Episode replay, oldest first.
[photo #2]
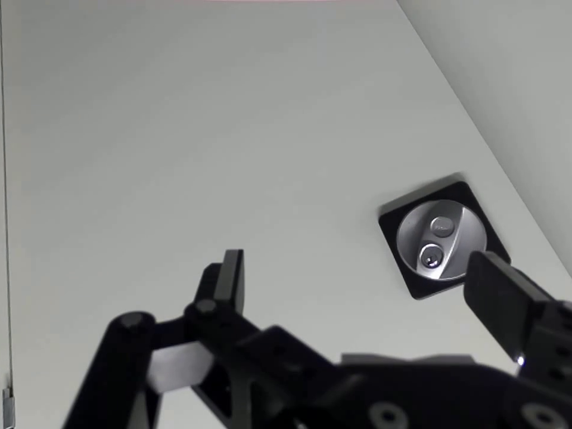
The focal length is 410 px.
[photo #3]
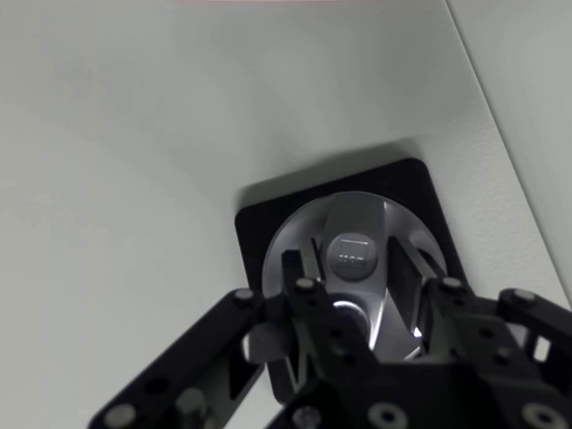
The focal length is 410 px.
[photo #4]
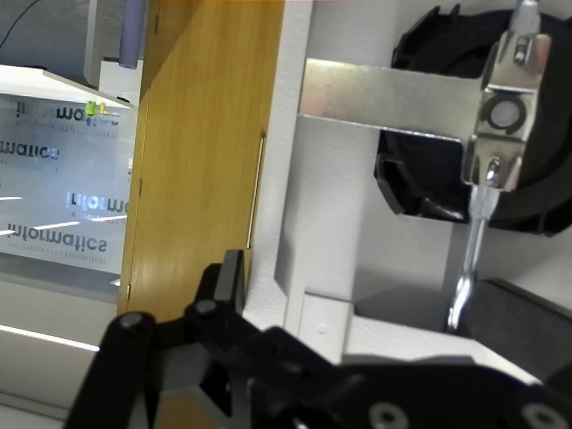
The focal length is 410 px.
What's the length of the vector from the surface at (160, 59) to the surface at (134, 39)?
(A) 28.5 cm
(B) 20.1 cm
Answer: (B) 20.1 cm
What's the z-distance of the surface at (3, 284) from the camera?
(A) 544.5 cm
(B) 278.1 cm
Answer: (B) 278.1 cm
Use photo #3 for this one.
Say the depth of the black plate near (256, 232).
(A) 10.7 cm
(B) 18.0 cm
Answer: (B) 18.0 cm
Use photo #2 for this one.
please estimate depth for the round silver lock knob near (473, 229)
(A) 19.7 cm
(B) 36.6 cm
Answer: (B) 36.6 cm
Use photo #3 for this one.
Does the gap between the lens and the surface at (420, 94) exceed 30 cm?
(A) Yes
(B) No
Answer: (B) No
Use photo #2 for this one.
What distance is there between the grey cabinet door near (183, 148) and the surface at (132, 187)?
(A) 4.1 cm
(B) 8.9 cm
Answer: (B) 8.9 cm
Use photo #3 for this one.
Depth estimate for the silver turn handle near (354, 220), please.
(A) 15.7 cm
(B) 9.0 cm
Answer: (A) 15.7 cm
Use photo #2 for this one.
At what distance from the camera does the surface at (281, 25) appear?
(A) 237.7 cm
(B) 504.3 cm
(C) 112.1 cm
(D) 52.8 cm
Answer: (D) 52.8 cm
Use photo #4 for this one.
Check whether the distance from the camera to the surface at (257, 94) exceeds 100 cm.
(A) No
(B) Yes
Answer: (B) Yes
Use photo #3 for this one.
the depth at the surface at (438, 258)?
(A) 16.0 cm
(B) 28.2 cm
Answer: (A) 16.0 cm
